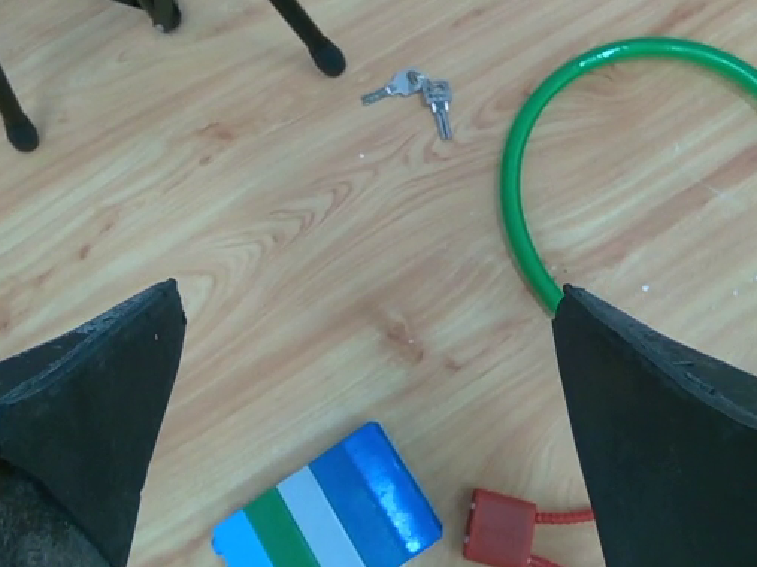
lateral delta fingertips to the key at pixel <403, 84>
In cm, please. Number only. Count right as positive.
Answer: +1.9
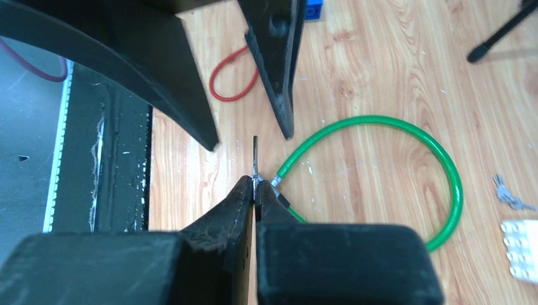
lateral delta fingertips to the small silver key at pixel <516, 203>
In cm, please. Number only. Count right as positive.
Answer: +31.4
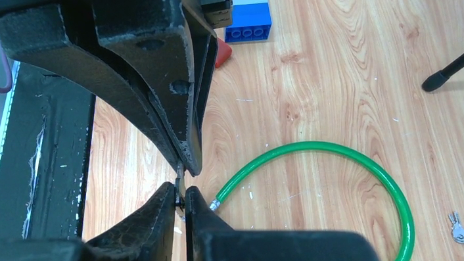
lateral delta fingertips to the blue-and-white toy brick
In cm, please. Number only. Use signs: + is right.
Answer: +8.9
